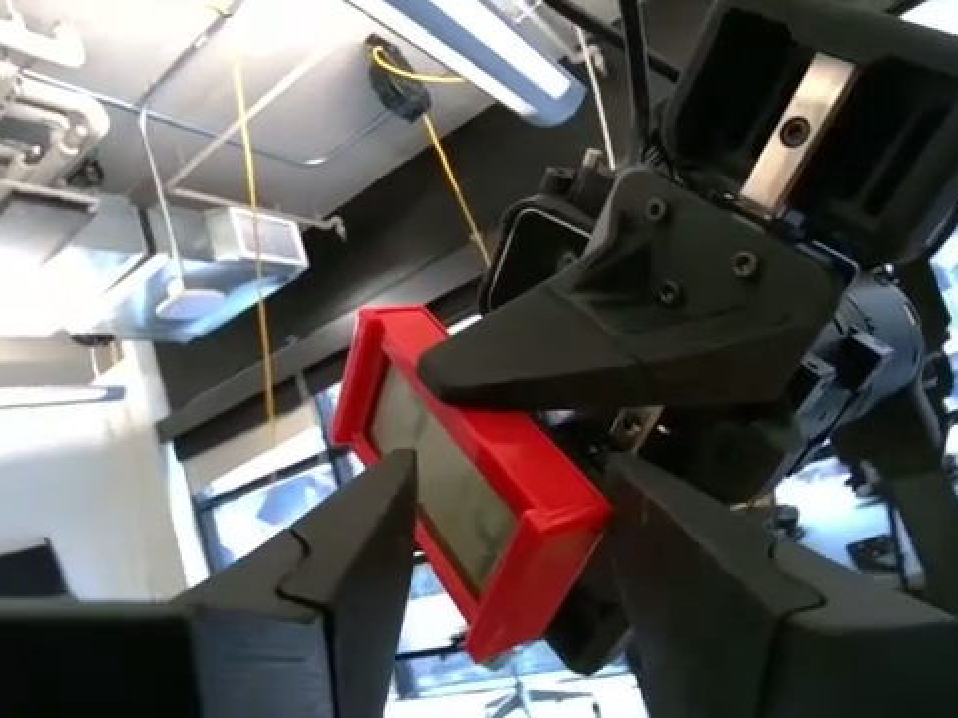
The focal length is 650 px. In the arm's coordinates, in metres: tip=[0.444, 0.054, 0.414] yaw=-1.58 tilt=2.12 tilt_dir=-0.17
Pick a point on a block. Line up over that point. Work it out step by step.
Block: pixel (474, 489)
Going straight down, the gripper lands at: (508, 477)
Offset right in the image ≈ -0.006 m
Offset up in the image ≈ 0.004 m
Image right, in the arm's axes = (cos(yaw), sin(yaw)) = (cos(-1.58), sin(-1.58)) = (-0.009, -1.000)
Image up, in the arm's axes = (-sin(yaw), cos(yaw)) = (1.000, -0.009)
Move = offset right × image right + offset up × image up = -0.006 × (-0.009, -1.000) + 0.004 × (1.000, -0.009) = (0.004, 0.006) m
Goal = tip + move = (0.444, 0.054) + (0.004, 0.006) = (0.448, 0.060) m
Length of the move = √(0.004² + 0.006²) = 0.007 m
Lined up before the move (within 0.02 m)? 0.007 < 0.02, so yes
